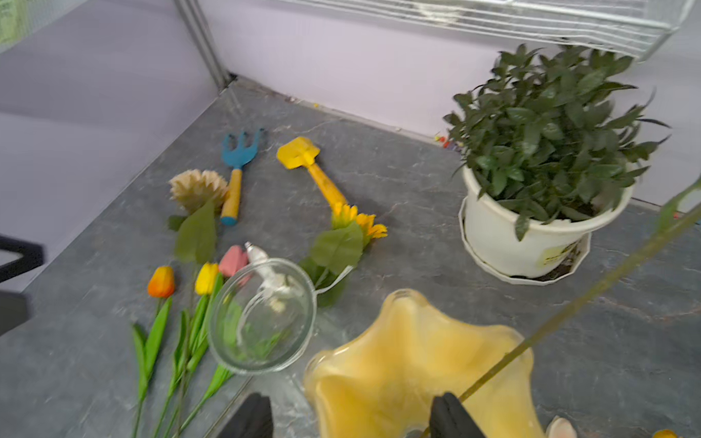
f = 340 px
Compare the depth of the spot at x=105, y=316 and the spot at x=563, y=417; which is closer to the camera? That's the spot at x=563, y=417.
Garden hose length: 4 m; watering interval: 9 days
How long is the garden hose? 4 m
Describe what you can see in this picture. A grey marbled surface holds a leafy plant in a white pot, a wavy-rimmed yellow vase, a clear round glass vessel, several flowers and two small toy-like gardening tools.
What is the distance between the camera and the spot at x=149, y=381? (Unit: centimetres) About 45.5 cm.
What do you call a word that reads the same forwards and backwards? A word that reads the same in both directions is called a palindrome.
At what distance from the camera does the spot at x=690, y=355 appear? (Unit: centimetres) About 38.6 cm.
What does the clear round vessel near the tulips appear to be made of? It looks like it is made of glass or clear plastic.
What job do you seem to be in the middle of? Arranging flowers in a vase
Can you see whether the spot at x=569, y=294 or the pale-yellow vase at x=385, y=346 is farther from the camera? The spot at x=569, y=294 is more distant.
